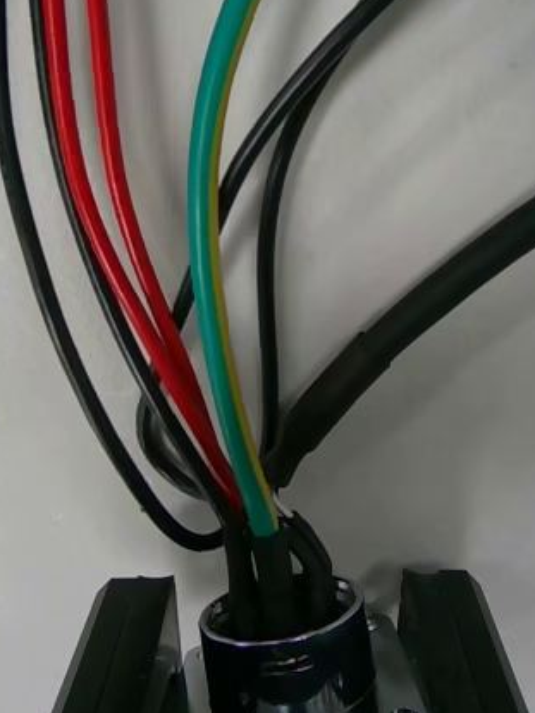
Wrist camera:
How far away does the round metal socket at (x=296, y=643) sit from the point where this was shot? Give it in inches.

3.3

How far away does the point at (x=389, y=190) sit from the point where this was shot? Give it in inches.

3.1

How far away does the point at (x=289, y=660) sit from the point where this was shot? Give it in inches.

3.3

